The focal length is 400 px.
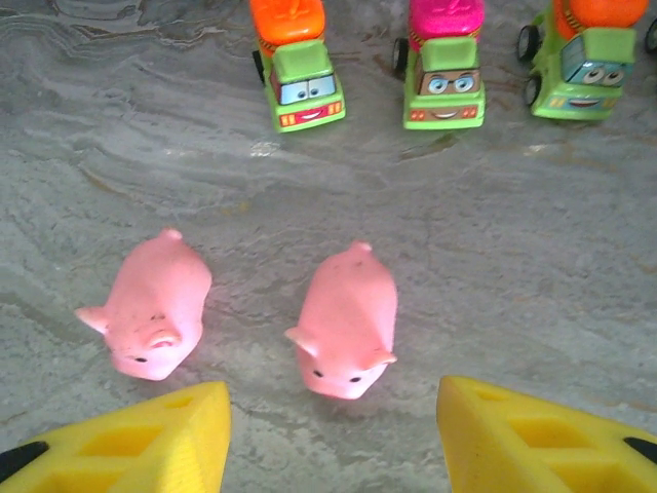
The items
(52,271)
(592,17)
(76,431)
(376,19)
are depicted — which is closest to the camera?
(76,431)

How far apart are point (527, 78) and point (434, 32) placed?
5.3cm

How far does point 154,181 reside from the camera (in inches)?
6.53

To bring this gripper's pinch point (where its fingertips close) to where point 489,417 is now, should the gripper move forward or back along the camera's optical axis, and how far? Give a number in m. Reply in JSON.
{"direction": "back", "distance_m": 0.023}

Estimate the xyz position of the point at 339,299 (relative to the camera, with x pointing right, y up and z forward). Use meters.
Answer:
(0.003, -0.016, 0.122)

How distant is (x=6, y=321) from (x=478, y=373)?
178 mm

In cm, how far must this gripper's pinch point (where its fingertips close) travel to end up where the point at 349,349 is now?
2.4

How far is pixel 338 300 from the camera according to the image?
12.2 cm

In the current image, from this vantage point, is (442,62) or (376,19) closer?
(442,62)

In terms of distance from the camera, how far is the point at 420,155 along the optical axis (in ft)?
0.522

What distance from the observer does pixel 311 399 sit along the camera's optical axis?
5.41 inches

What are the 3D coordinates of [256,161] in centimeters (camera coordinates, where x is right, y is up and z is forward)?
(-3.0, 3.5, 16.4)

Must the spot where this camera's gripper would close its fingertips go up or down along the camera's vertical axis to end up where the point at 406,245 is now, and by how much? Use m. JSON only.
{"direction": "up", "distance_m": 0.036}

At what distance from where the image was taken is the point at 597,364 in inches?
5.23

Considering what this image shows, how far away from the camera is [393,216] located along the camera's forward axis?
153 mm

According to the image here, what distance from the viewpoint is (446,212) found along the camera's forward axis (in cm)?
15.2

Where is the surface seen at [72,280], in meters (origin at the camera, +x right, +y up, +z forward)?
(-0.102, -0.013, 0.157)

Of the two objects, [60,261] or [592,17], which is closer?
[592,17]

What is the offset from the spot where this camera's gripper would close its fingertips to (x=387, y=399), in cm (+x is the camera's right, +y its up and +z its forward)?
(1.8, -1.6, 4.2)

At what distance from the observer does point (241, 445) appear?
13.5cm

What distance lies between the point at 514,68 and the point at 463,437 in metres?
0.152

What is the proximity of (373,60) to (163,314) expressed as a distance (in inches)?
5.25

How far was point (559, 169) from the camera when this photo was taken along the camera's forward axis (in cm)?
15.3

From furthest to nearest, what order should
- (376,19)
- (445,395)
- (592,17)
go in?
(376,19) > (592,17) > (445,395)

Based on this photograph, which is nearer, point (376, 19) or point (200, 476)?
point (200, 476)

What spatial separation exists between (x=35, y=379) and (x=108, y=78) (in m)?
0.132

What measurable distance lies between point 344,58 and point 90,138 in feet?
0.383
